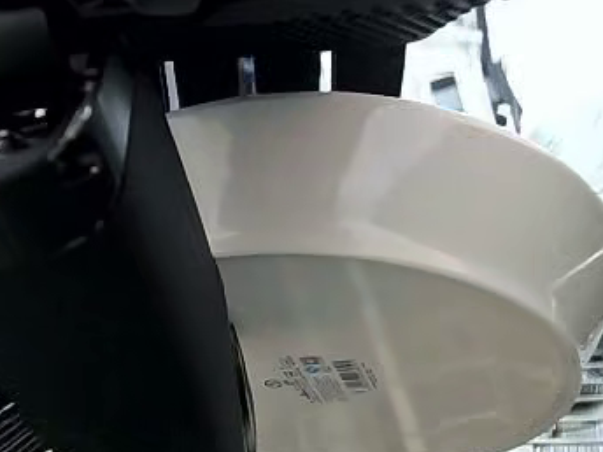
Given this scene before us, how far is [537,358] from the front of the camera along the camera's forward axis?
5.54 inches

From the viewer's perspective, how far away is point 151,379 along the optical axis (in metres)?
0.07

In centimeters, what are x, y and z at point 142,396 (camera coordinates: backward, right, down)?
(-7.3, -2.2, 2.4)

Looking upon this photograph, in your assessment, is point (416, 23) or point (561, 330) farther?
point (561, 330)

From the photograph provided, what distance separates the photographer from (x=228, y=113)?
110 millimetres

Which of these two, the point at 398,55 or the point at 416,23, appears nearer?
the point at 416,23

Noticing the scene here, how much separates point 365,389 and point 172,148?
108mm

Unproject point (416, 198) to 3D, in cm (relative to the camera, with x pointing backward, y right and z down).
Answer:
(-11.4, 2.3, -0.6)

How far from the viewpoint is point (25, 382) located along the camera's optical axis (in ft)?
0.22

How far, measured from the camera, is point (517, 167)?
0.12 metres

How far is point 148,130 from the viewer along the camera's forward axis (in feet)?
0.20

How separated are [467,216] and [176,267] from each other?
0.07m

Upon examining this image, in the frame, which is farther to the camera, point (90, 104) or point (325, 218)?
point (325, 218)

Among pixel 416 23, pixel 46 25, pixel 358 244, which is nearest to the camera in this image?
pixel 46 25

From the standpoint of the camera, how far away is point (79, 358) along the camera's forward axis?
6.6cm

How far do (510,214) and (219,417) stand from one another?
0.08 meters

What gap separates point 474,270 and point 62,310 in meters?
0.09

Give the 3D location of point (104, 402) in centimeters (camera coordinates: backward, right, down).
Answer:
(-7.2, -2.7, 2.4)

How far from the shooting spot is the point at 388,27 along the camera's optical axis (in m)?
0.07

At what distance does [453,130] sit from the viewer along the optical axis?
0.12 m

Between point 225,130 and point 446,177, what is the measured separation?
4.8cm

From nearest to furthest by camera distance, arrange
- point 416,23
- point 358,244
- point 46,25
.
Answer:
point 46,25
point 416,23
point 358,244

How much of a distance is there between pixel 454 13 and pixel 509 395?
0.388ft
